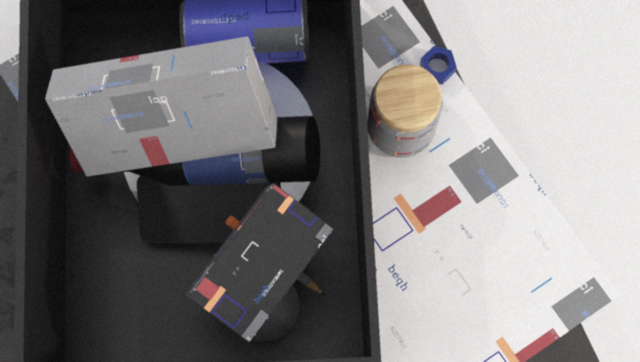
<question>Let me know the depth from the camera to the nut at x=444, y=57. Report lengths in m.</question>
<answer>1.24</answer>
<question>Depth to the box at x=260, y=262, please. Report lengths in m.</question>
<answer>1.04</answer>
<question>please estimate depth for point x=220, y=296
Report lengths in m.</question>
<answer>1.03</answer>
